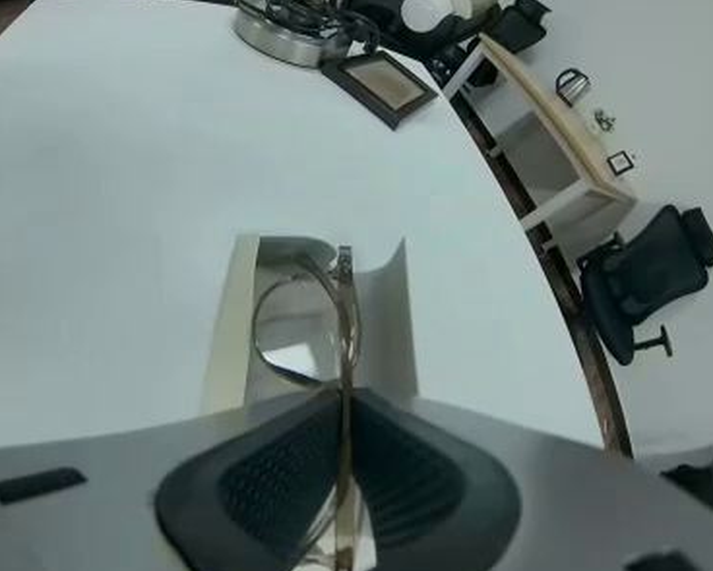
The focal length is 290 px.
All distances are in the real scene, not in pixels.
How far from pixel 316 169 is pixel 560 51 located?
2624 mm

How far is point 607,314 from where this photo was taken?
1.218 meters

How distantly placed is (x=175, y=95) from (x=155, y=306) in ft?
0.658

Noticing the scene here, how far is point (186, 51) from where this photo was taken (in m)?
0.229

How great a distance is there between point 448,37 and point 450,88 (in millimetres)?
773

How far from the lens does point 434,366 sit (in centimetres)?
22.6

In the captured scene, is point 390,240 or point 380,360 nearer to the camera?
point 380,360

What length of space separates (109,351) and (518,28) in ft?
9.529

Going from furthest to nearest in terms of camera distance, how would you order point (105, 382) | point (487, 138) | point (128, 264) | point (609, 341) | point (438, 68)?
point (487, 138)
point (438, 68)
point (609, 341)
point (128, 264)
point (105, 382)

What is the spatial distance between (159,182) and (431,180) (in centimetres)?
27.8

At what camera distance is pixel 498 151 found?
7.478 feet

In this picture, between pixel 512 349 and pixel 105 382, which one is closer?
pixel 105 382

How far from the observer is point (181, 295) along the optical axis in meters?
0.160

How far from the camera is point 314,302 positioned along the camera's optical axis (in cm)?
19.6

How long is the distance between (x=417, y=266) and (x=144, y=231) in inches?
8.57

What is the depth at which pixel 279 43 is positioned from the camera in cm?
27.2

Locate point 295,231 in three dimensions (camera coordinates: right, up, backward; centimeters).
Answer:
(-4.6, 4.1, -21.5)

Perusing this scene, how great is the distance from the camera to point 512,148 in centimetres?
217.5

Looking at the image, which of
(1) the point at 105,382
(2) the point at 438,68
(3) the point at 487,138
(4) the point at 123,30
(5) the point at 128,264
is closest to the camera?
(1) the point at 105,382

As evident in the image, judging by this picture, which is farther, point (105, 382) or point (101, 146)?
point (101, 146)

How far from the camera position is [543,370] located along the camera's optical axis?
285 mm

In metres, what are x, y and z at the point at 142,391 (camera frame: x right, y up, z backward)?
(-0.114, -0.060, -0.132)

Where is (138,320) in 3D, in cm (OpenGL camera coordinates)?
(-12.4, -2.3, -14.3)
